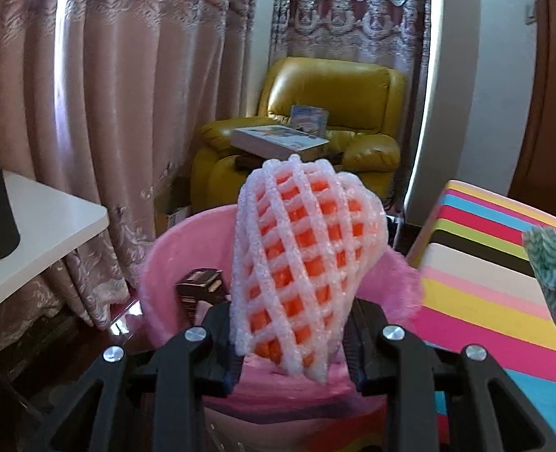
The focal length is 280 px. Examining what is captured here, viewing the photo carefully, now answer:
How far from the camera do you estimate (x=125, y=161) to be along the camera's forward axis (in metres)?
0.91

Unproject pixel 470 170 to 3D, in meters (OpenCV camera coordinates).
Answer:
(0.995, -0.281, 1.181)

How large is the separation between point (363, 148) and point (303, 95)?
2.245 feet

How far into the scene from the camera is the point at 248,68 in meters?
1.40

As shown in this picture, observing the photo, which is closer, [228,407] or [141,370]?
[141,370]

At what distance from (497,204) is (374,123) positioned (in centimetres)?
107.9

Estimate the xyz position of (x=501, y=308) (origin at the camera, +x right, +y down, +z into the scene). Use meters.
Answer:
(0.238, 0.094, 0.221)

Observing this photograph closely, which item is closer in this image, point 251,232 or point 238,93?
point 251,232

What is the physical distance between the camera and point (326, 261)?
0.08m

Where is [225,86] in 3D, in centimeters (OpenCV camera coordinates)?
(-29.9, -76.3, 138.9)

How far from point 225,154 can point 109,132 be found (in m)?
0.52

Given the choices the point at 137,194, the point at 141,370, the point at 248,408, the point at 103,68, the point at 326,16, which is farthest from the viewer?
the point at 326,16

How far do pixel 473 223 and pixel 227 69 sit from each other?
141.1 centimetres

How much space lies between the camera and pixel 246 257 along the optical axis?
8.1cm

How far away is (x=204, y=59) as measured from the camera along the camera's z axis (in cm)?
117.3

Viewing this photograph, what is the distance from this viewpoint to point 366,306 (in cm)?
9.3

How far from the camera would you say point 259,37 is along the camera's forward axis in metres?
1.47

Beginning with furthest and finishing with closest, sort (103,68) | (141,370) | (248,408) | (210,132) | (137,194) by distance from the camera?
(210,132)
(137,194)
(103,68)
(248,408)
(141,370)

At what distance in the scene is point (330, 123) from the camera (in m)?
1.48

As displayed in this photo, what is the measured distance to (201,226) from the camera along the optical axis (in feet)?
1.00

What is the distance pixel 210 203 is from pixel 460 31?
163.6 centimetres

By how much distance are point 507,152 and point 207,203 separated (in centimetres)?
123.3

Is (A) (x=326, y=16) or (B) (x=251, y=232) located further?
(A) (x=326, y=16)
